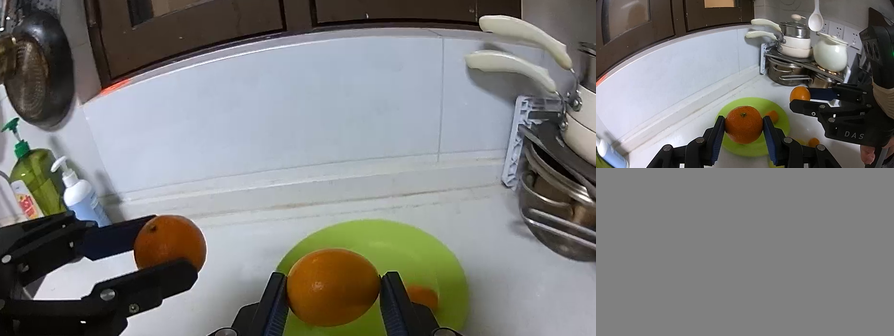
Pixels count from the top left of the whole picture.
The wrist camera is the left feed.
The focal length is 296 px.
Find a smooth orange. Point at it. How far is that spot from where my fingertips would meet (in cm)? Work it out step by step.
Where the fingertips would meet: at (337, 280), depth ~ 12.9 cm
Smooth orange: at (332, 293), depth ~ 10.4 cm
Ahead = object depth - fingertip depth = 10.4 - 12.9 = -2.5 cm
Right of the fingertips ~ -0.2 cm
Down from the fingertips ~ -0.2 cm
Total distance = sqrt(ahead**2 + right**2 + down**2) = sqrt((-2.5)**2 + (-0.2)**2 + (-0.2)**2) = 2.5 cm
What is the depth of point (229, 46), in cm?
38.6
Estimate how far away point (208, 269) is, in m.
0.38
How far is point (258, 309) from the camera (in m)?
0.09
